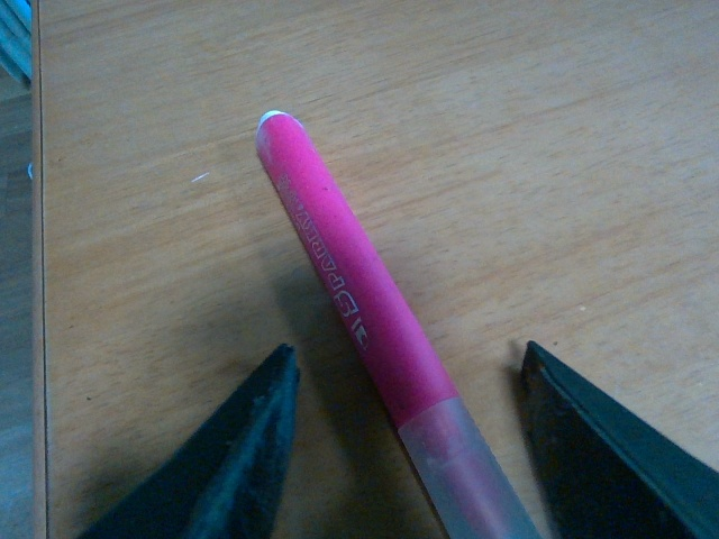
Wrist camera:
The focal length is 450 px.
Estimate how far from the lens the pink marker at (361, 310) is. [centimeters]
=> 10.3
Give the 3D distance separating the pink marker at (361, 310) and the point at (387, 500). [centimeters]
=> 4.1
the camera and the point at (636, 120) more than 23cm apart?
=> No.
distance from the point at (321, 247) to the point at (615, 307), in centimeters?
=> 7.6
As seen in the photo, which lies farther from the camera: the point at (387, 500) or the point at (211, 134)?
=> point at (211, 134)
